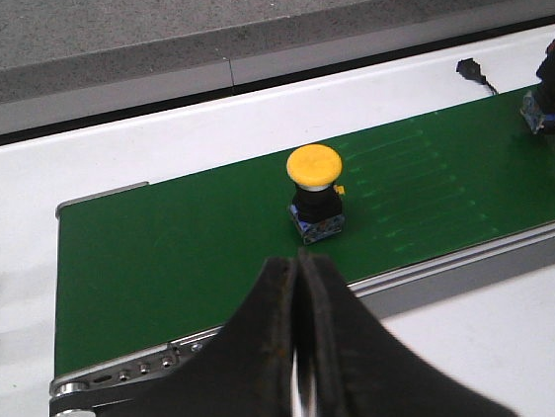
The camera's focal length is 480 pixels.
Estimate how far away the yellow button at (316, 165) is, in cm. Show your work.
Physical size ~ 3.6 cm
Edges: (286, 165), (341, 165)
Size in pixels = 341 - 286 = 55 px
Depth = focal length * physical size / size in pixels = 480 * 3.6 / 55 = 31.4 cm
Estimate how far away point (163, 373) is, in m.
0.33
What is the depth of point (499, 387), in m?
0.36
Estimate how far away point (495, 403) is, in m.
0.06
